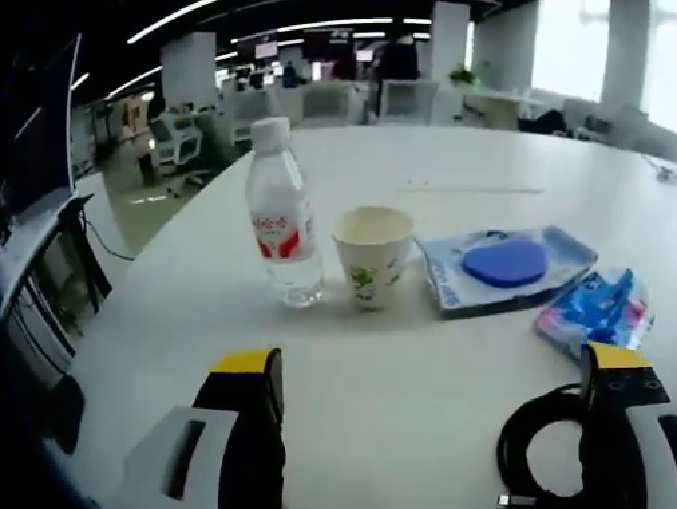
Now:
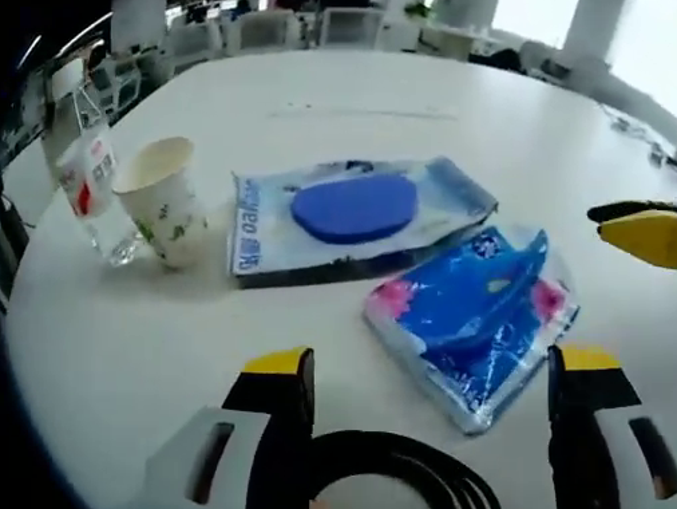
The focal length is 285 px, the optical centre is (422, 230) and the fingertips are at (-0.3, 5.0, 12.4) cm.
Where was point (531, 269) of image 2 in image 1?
[625, 294]
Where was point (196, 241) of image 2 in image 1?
[400, 287]
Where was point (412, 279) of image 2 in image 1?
[557, 306]
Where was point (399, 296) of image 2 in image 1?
[555, 318]
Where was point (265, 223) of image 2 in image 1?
[449, 275]
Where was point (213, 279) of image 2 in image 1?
[413, 315]
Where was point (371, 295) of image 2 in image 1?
[538, 318]
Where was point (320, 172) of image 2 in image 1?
[472, 239]
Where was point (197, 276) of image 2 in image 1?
[393, 314]
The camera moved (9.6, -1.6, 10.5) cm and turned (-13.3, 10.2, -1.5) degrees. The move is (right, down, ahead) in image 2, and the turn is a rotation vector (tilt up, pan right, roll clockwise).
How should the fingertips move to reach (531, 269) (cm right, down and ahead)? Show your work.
In image 1: (625, 294)
Lens distortion: too large to triangulate
Depth ~ 17.9 cm
Right of the camera ~ 7.3 cm
Down from the camera ~ 2.6 cm
From the fingertips = (right, down, depth) - fingertips = (7.3, 2.6, 17.9) - (-0.3, 5.0, 12.4) = (7.6, -2.4, 5.5) cm
Would the fingertips close on that exact spot? no
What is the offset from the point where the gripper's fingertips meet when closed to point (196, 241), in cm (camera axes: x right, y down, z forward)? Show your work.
In image 1: (400, 287)
Lens distortion: too large to triangulate
Depth ~ 16.0 cm
Right of the camera ~ -16.6 cm
Down from the camera ~ 0.8 cm
From the fingertips = (right, down, depth) - fingertips = (-16.6, 0.8, 16.0) - (-0.3, 5.0, 12.4) = (-16.3, -4.2, 3.6) cm
Would the fingertips close on that exact spot? no
